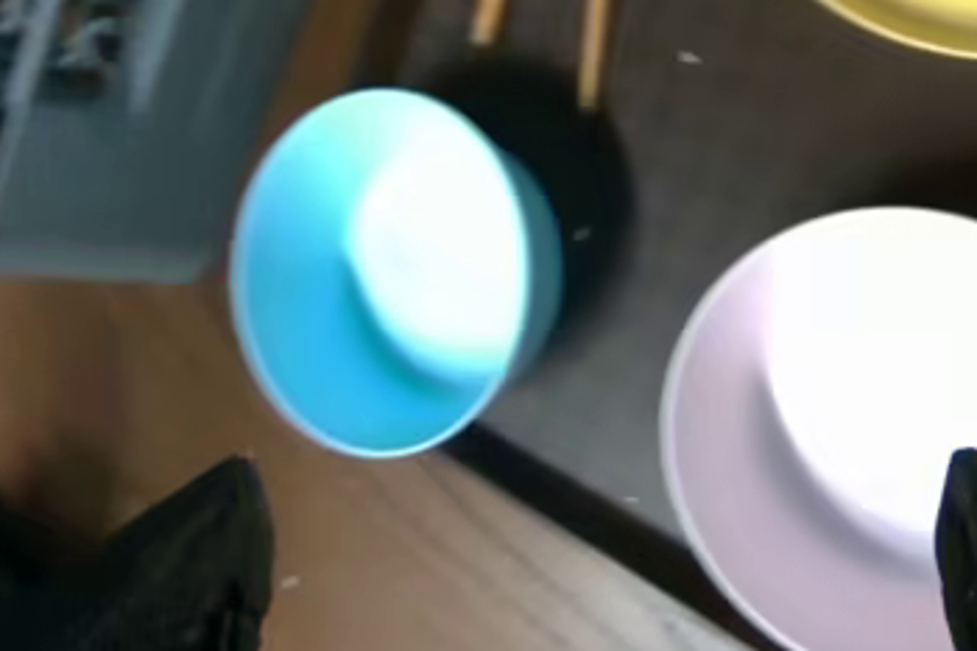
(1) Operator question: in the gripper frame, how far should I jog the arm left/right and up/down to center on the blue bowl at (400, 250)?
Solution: Left by 7.2 cm; down by 8.8 cm.
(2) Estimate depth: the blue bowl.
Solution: 34.5 cm.
